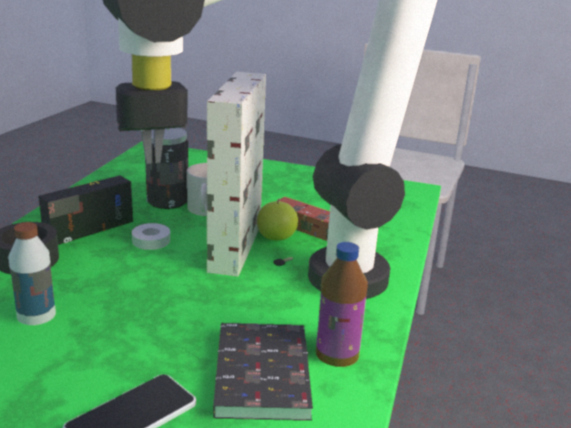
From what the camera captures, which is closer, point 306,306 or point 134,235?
point 306,306

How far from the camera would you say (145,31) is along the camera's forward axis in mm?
772

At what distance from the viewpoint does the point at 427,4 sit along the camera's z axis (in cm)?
94.0

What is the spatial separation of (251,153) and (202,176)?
0.931 feet

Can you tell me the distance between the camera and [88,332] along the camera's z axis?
96.4cm

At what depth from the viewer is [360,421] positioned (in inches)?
32.69

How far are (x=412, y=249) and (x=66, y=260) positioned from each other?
62.3cm

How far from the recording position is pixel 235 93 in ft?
3.46

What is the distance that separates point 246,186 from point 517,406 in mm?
1303

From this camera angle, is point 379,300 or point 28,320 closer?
point 28,320

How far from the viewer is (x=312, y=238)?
127.6 cm

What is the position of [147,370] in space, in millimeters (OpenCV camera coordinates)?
(-185, 210, 895)

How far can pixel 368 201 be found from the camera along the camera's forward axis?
1017 millimetres

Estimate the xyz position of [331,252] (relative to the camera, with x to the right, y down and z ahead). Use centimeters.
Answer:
(7.5, 6.3, 109.4)

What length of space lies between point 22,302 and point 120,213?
344 millimetres

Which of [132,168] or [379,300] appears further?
[132,168]

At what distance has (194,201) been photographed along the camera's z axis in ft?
4.38
